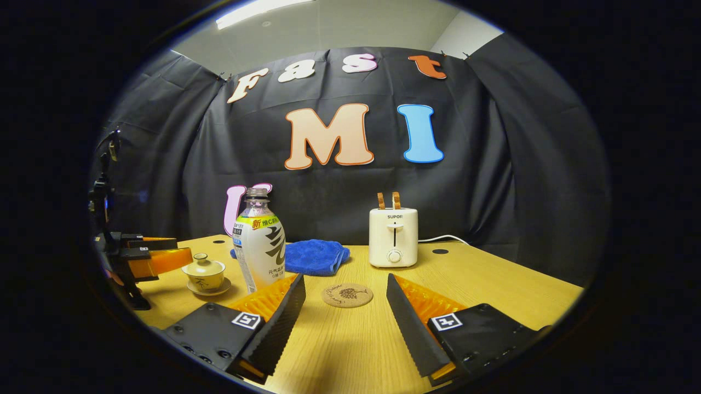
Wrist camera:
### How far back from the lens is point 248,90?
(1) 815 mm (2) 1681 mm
1

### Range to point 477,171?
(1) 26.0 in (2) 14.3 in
1

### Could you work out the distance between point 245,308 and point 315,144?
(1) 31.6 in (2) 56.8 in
1

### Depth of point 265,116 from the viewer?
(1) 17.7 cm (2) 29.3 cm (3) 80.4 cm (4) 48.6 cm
3

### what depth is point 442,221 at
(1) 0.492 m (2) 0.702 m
2

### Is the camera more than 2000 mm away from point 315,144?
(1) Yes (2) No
2

